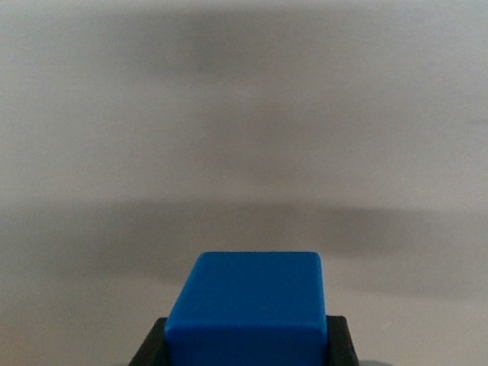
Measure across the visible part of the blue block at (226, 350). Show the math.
Actual size ≈ 4.7 cm
Opposite edges: (169, 350), (325, 350)
Size in the image = 325 − 169 = 156 px
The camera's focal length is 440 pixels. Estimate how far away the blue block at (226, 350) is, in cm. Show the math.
Depth = focal length × actual size / size in the image = 440 × 4.7 / 156 = 13.3 cm
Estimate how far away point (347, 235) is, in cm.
23.5
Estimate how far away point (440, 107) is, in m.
0.206
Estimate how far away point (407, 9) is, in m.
0.192
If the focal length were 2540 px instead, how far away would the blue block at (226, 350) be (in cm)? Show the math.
Depth = focal length × actual size / size in the image = 2540 × 4.7 / 156 = 76.5 cm
